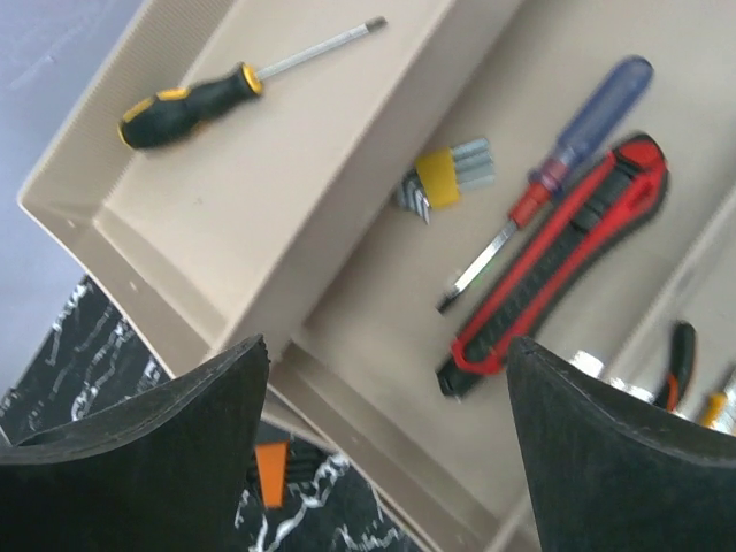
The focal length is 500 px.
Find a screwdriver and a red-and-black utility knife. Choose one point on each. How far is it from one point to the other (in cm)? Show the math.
Screwdriver: at (169, 114), depth ≈ 26.6 cm
Red-and-black utility knife: at (612, 201), depth ≈ 23.6 cm
Difference across the image ≈ 23.0 cm
Depth difference = 26.6 − 23.6 = 3.0 cm
Distance = √(difference across the image² + depth difference²) = √(23.0² + 3.0²) = 23.2 cm
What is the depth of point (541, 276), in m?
0.24
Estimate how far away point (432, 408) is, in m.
0.26
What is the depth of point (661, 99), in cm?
24.9
